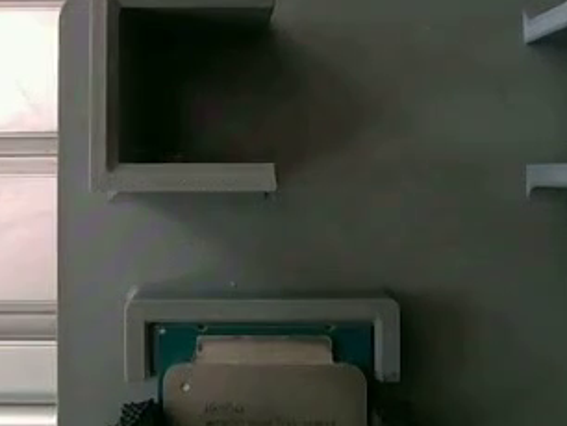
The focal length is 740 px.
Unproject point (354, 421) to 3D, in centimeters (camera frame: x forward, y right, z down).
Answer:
(15.6, 1.4, 4.2)

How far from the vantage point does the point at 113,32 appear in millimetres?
127

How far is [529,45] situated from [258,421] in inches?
4.08

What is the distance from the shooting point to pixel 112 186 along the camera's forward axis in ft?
0.419

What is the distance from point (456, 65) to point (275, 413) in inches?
3.43

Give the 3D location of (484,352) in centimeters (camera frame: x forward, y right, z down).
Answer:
(17.5, 4.5, 3.1)

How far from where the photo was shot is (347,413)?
15.6 centimetres

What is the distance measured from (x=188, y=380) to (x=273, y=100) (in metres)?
0.064

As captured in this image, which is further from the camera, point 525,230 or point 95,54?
point 525,230

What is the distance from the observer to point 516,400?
176 mm

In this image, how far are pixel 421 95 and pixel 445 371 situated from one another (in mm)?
63

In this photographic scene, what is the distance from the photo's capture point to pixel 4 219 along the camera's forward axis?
0.171m

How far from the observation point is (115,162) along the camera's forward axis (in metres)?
0.128

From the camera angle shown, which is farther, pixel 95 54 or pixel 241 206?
pixel 241 206

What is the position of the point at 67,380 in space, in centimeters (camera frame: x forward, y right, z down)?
(16.7, -4.9, 3.8)

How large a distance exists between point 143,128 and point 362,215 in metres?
0.054

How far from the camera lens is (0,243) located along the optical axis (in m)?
0.171

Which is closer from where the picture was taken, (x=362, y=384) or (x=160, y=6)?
(x=160, y=6)

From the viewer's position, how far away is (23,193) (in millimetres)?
171

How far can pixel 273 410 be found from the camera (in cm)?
15.5
